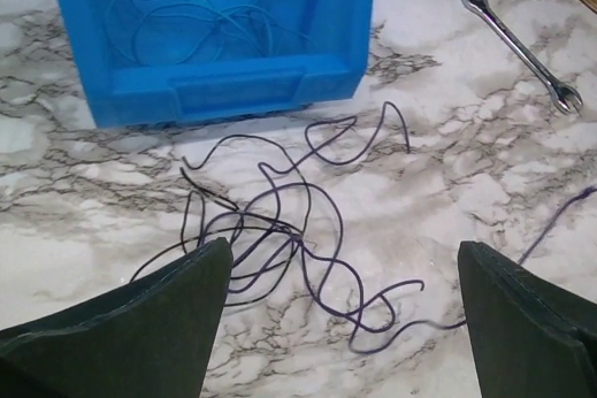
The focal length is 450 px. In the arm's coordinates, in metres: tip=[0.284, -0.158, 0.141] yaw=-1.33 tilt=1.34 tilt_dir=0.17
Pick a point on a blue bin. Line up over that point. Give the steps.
Blue bin: pixel (200, 18)
Going straight down, the gripper lands at: (286, 322)
Error right in the picture: about -0.078 m
Error up in the picture: about 0.197 m
Picture right, in the arm's axes = (cos(yaw), sin(yaw)) = (cos(-1.33), sin(-1.33)) = (0.238, -0.971)
Picture up, in the arm's axes = (-sin(yaw), cos(yaw)) = (0.971, 0.238)
Move = error right * picture right + error up * picture up = -0.078 * (0.238, -0.971) + 0.197 * (0.971, 0.238) = (0.173, 0.123) m
New position = tip + move = (0.284, -0.158) + (0.173, 0.123) = (0.457, -0.035) m
Distance to move = sqrt(0.173^2 + 0.123^2) = 0.212 m
Lined up before the move (within 0.02 m)? 0.212 >= 0.02, so no
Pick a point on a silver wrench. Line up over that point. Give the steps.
Silver wrench: pixel (566, 99)
Going straight down, the gripper lands at: (286, 322)
Error right in the picture: about 0.234 m
Error up in the picture: about 0.210 m
Picture right, in the arm's axes = (cos(yaw), sin(yaw)) = (cos(-1.33), sin(-1.33)) = (0.238, -0.971)
Picture up, in the arm's axes = (-sin(yaw), cos(yaw)) = (0.971, 0.238)
Move = error right * picture right + error up * picture up = 0.234 * (0.238, -0.971) + 0.210 * (0.971, 0.238) = (0.260, -0.177) m
New position = tip + move = (0.284, -0.158) + (0.260, -0.177) = (0.544, -0.335) m
Distance to move = sqrt(0.260^2 + (-0.177)^2) = 0.315 m
Lined up before the move (within 0.02 m)? 0.315 >= 0.02, so no
